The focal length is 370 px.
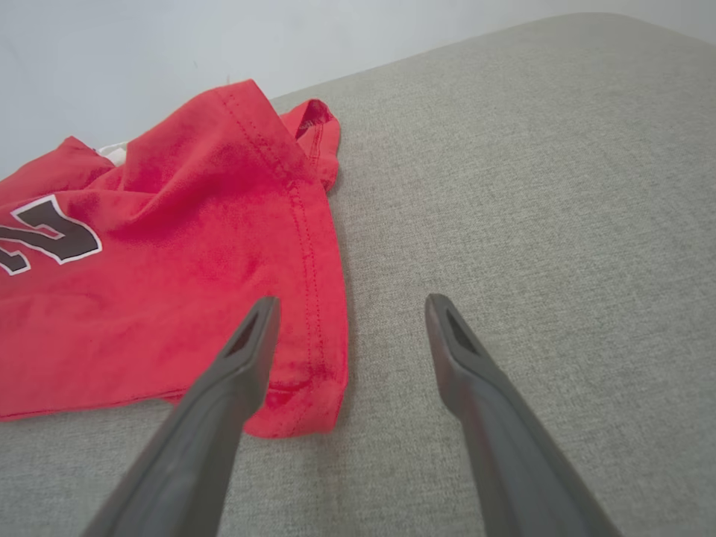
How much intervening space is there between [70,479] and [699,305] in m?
0.253

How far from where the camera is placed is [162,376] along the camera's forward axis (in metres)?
0.154

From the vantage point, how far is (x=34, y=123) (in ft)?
1.911

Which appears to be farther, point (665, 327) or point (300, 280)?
point (300, 280)

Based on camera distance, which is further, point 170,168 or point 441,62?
point 441,62

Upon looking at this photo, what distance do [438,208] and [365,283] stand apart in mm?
57

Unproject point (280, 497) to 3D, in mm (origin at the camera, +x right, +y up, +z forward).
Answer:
(-27, -79, 119)

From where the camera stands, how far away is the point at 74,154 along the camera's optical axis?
281 mm

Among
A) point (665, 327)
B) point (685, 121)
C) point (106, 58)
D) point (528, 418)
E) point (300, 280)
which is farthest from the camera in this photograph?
point (106, 58)

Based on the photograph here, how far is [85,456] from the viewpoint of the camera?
14.8 centimetres

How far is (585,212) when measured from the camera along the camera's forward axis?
0.163 m

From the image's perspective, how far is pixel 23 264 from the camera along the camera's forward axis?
218mm

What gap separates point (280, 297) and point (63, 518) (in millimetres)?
123

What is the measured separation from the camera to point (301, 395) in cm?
13.2

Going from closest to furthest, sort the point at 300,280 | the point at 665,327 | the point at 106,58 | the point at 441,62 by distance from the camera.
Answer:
1. the point at 665,327
2. the point at 300,280
3. the point at 441,62
4. the point at 106,58

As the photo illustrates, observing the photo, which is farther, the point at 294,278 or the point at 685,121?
the point at 685,121

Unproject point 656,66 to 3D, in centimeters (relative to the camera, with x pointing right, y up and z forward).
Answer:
(20.1, 13.7, 24.3)

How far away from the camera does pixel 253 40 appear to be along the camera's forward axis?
530 mm

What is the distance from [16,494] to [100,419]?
0.152 feet

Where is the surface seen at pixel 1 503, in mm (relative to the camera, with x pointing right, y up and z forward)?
(-155, -101, 145)

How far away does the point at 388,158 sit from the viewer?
23.1cm

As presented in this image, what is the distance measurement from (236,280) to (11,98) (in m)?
0.657
